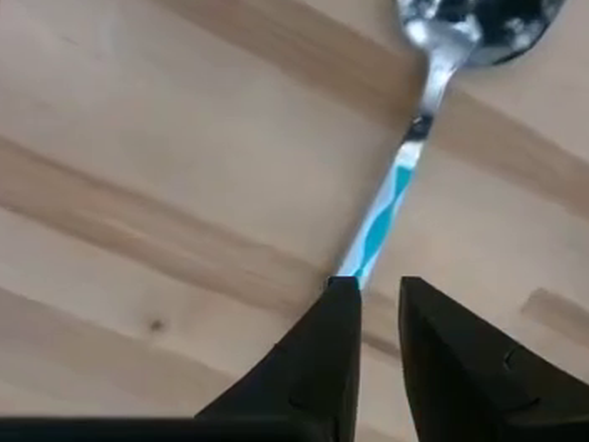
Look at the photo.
<question>Would you say the blue-handled spoon at pixel column 450, row 66 lies more than 7 cm from where the camera is? Return JSON.</question>
<answer>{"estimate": true}</answer>
<question>the depth at the spot at column 573, row 350 in cm? Return JSON.</question>
<answer>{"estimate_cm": 19.1}</answer>
<question>Depth to the spot at column 512, row 171, please. Use cm. Return JSON.</question>
<answer>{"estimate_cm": 16.0}</answer>
<question>What's the depth to the spot at column 134, row 439 in cm? Return JSON.</question>
<answer>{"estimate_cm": 3.5}</answer>
<question>I want the one farther from the camera, the spot at column 429, row 225 or the spot at column 494, row 350. Return JSON.</question>
<answer>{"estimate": "spot at column 429, row 225"}</answer>
<question>Depth of the spot at column 215, row 161 from the viewer in cm? Return JSON.</question>
<answer>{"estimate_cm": 16.6}</answer>
<question>How far does the camera sit from the spot at column 295, row 144 in cm? Return JSON.</question>
<answer>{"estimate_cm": 16.2}</answer>
<question>The blue-handled spoon at pixel column 450, row 66 to the spot at column 494, row 350, how far in cm? Return JSON.</question>
<answer>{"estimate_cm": 9.3}</answer>
